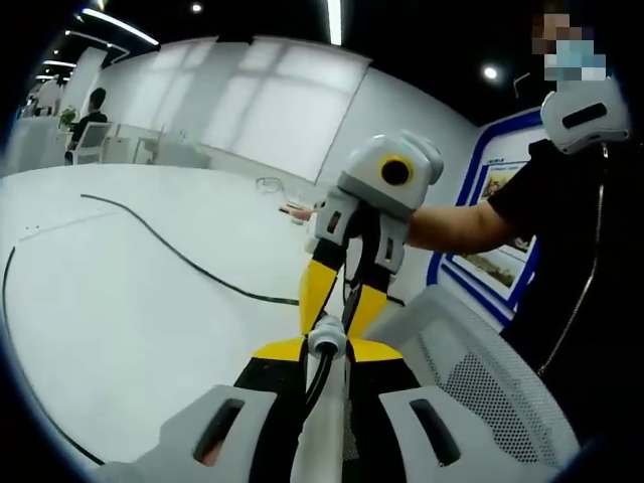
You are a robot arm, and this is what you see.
How far away from the viewer does the gland at (327, 335) sit? Tell me briefly.
Roughly 4.5 in from the viewpoint.
Camera-to-spot at (413, 397) range? Tell me briefly.
Roughly 2.0 in.
distance the spot at (195, 283) and the gland at (327, 335)
Answer in a sentence.
That's roughly 11.0 in.
If I'm looking through this camera, how far away is the spot at (195, 283)? Tell me briefly.
Roughly 11.7 in from the viewpoint.
please estimate depth for the spot at (211, 114)
Tell me briefly.
Estimated at 81.1 in.
If I drew a straight line from the spot at (343, 202) to the spot at (413, 397), how long would it be? Answer in a sentence.
That's roughly 6.2 in.
Looking at this photo, is the spot at (343, 202) farther from the camera than the spot at (269, 210)?
no
